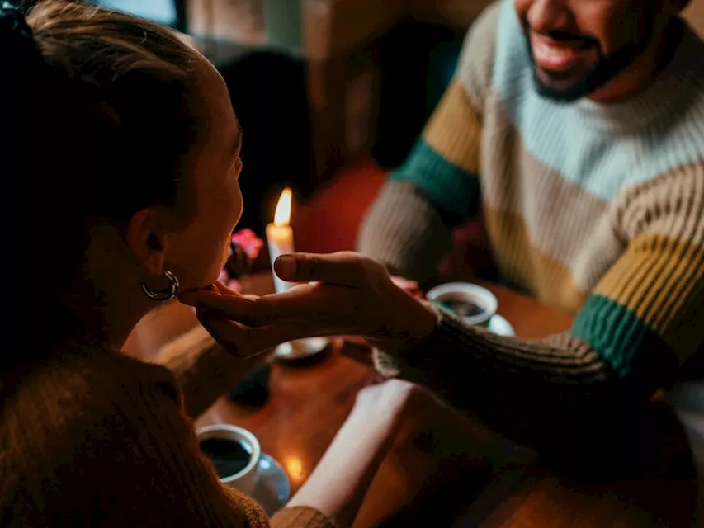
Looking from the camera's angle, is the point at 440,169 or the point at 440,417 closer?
the point at 440,417

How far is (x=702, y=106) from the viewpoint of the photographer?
1.26 m

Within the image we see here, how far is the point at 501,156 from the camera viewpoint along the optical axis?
158 cm

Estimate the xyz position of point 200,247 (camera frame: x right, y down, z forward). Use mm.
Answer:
(-152, -17, 837)

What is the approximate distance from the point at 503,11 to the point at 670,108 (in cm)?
44

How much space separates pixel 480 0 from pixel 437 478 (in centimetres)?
158

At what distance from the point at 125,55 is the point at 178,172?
0.11 m

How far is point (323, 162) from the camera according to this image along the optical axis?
247 cm

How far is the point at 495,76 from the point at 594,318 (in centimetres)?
61

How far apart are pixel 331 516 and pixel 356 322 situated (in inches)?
8.4

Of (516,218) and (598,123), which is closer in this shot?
(598,123)

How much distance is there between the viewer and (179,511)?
28.8 inches

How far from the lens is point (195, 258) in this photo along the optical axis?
0.84 m

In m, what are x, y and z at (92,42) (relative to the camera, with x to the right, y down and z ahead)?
(-0.22, -0.19, 0.71)

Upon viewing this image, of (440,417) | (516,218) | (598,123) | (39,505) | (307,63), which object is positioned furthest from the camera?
(307,63)

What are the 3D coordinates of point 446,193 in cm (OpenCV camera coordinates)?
(18, -14, 161)

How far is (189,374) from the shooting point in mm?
1115

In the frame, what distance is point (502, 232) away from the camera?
1649 mm

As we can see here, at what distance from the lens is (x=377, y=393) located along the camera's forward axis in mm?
1100

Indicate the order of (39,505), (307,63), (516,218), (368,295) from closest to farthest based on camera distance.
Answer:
1. (39,505)
2. (368,295)
3. (516,218)
4. (307,63)

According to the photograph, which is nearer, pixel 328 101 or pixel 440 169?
pixel 440 169

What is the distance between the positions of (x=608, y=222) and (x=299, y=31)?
1245 millimetres

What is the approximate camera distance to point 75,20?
737 mm
